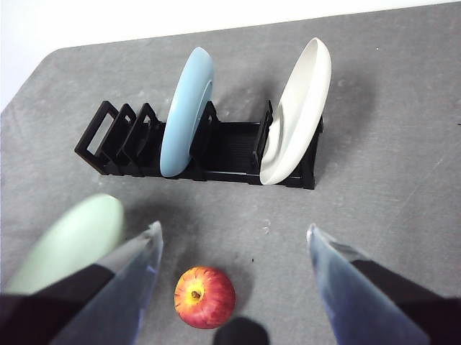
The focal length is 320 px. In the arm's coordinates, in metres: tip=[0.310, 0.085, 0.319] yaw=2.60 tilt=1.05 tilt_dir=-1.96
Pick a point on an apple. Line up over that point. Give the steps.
Apple: pixel (205, 296)
Where the gripper would land: below the picture
Error right in the picture ≈ -0.098 m
Error up in the picture ≈ 0.054 m
Picture right, in the arm's axes = (cos(yaw), sin(yaw)) = (cos(2.60), sin(2.60)) = (-0.857, 0.516)
Picture up, in the arm's axes = (-sin(yaw), cos(yaw)) = (-0.516, -0.857)
Move = error right × picture right + error up × picture up = -0.098 × (-0.857, 0.516) + 0.054 × (-0.516, -0.857) = (0.056, -0.097) m
Goal = tip + move = (0.310, 0.085) + (0.056, -0.097) = (0.366, -0.012) m
Distance to move = √(0.056² + (-0.097)²) = 0.112 m
Lined up to begin with (within 0.02 m)? 0.112 ≥ 0.02, so no
